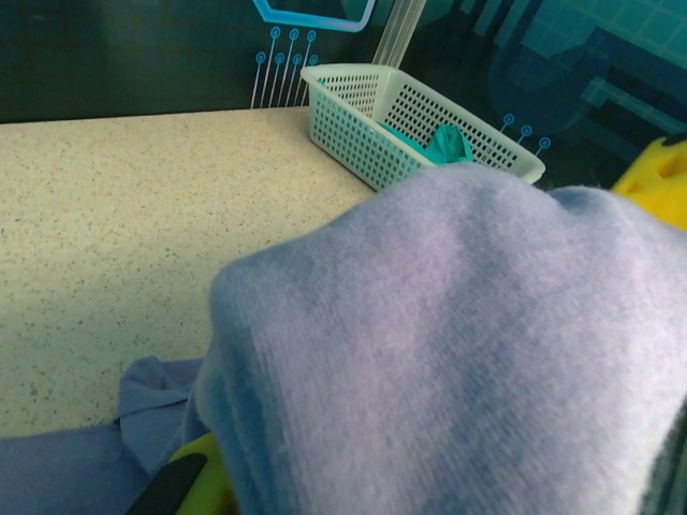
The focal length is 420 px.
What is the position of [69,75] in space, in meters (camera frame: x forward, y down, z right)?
(0.489, -0.215, -0.324)

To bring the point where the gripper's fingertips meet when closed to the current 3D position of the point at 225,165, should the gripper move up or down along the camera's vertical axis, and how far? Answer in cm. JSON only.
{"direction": "up", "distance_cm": 15.6}

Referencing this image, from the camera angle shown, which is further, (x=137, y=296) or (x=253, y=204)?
(x=253, y=204)

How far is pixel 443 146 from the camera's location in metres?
0.720

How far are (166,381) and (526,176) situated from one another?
545 millimetres

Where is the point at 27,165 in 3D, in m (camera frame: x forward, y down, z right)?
(0.439, -0.097, -0.336)

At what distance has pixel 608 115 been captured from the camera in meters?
0.599

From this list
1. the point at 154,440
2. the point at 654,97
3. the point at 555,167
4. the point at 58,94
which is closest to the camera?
the point at 154,440

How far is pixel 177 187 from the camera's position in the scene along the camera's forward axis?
1.621ft

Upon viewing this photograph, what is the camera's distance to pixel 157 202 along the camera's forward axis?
46.5cm

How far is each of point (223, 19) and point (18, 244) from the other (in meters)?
0.393

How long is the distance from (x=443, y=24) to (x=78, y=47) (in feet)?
1.877

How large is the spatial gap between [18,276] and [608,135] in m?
0.735

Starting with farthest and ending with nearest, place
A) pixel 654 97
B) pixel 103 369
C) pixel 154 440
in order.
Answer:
pixel 654 97 → pixel 103 369 → pixel 154 440

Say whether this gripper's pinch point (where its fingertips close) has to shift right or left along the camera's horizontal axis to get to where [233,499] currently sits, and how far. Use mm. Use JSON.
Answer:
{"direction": "left", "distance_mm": 17}

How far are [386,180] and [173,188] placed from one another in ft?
0.927

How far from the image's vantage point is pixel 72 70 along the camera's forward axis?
48.7 cm

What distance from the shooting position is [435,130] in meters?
0.745

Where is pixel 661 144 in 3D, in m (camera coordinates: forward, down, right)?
(0.153, -0.042, 0.118)

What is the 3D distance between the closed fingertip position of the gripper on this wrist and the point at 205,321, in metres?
0.309

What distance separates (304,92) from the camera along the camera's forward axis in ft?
2.479

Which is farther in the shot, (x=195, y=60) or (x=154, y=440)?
(x=195, y=60)

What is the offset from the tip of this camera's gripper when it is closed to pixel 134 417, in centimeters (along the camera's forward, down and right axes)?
(19.0, 7.6, -14.4)

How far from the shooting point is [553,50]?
0.625m

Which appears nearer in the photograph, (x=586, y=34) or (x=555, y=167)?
(x=586, y=34)

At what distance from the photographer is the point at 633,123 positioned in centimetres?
58.0

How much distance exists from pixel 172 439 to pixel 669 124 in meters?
0.684
